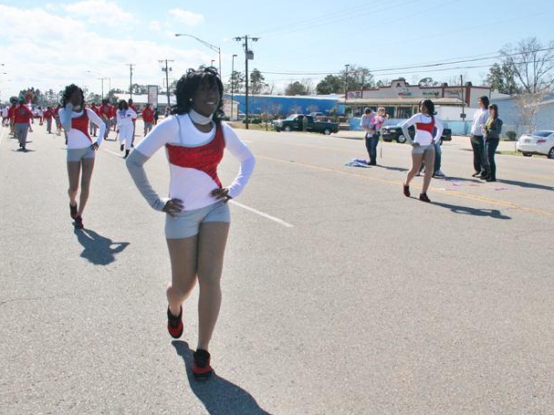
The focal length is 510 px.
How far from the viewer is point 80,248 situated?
6.47 m

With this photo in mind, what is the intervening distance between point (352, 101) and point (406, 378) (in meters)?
73.1

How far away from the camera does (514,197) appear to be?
10050 millimetres

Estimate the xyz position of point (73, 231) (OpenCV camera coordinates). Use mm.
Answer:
(-2838, 330, 7380)

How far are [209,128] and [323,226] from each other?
4.34 meters

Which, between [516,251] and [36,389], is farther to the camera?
[516,251]

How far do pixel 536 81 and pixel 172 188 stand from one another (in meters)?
83.6

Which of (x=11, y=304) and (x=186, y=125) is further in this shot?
(x=11, y=304)

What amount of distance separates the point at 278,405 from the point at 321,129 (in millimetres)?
46003

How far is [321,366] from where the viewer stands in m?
3.44

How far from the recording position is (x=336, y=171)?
46.2 ft

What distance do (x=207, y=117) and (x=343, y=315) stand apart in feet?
6.66

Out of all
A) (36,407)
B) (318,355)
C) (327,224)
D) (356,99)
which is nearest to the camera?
(36,407)

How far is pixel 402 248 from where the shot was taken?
629 centimetres

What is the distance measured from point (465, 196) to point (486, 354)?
710 centimetres

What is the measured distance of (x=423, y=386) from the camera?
315 cm

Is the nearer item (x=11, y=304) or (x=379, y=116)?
(x=11, y=304)

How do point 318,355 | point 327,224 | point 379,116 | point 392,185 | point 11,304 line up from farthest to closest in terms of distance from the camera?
point 379,116, point 392,185, point 327,224, point 11,304, point 318,355

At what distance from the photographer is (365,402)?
2996 millimetres

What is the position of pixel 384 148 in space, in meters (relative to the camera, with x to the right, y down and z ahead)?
(5.32, -2.93, 24.97)

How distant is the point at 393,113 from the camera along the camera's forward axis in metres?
68.6

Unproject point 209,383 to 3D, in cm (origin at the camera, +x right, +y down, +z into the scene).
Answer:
(-42, 110, 326)

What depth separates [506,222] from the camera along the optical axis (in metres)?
7.78
